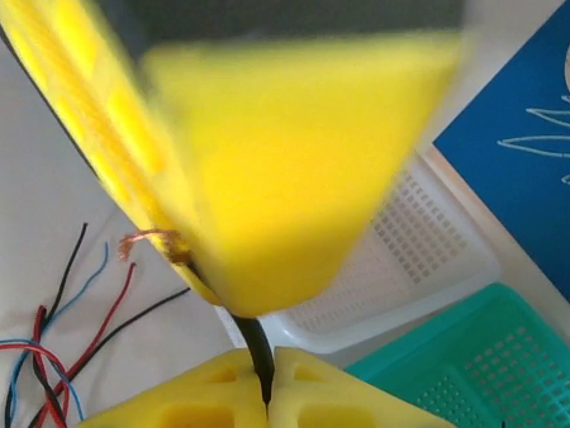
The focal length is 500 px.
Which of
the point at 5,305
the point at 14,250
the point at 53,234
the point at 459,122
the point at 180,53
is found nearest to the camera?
the point at 180,53

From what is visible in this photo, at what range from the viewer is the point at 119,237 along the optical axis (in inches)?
17.42

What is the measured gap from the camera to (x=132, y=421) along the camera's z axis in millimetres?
67

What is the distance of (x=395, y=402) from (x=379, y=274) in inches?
21.31

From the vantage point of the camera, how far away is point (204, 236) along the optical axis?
0.172 ft

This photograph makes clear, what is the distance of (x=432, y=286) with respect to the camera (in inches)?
23.33

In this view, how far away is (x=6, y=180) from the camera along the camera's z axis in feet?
1.371

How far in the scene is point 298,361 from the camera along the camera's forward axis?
8.6cm

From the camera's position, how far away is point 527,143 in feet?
1.848

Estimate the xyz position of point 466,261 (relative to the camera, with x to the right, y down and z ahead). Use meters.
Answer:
(0.205, 0.053, 0.575)

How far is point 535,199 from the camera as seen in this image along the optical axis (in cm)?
56.0

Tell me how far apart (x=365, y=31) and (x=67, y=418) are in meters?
0.348

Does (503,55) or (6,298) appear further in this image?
(503,55)

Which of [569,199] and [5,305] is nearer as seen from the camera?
[5,305]

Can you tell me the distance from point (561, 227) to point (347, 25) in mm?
573

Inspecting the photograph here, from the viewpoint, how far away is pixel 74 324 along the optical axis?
1.202 feet

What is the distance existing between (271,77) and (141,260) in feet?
1.371

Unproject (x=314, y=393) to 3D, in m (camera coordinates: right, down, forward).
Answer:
(0.004, 0.027, 0.075)

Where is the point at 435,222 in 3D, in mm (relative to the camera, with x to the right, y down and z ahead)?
(179, 9, 607)

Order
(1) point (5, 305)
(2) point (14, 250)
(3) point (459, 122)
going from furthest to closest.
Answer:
(3) point (459, 122)
(2) point (14, 250)
(1) point (5, 305)

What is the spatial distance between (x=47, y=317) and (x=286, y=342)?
0.582ft

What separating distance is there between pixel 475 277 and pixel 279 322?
0.271m

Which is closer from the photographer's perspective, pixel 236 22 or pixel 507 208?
pixel 236 22
